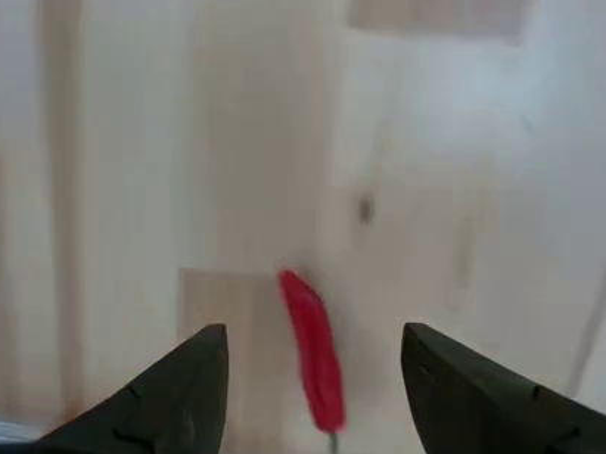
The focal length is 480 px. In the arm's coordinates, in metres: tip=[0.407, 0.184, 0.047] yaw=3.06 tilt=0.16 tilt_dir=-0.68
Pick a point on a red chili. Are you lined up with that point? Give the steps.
Red chili: pixel (311, 355)
Spot straight below the gripper: (323, 287)
Gap right in the picture ~ -0.002 m
Gap up in the picture ~ -0.020 m
Picture right, in the arm's axes = (cos(yaw), sin(yaw)) = (cos(3.06), sin(3.06)) = (-0.997, 0.082)
Picture up, in the arm's axes = (-sin(yaw), cos(yaw)) = (-0.082, -0.997)
Move = gap right * picture right + gap up * picture up = -0.002 * (-0.997, 0.082) + (-0.020) * (-0.082, -0.997) = (0.004, 0.020) m
Goal = tip + move = (0.407, 0.184) + (0.004, 0.020) = (0.411, 0.204) m
Length of the move = sqrt(0.004**2 + 0.020**2) = 0.02040 m
Lined up (within 0.02 m)? 0.02040 >= 0.02, so no
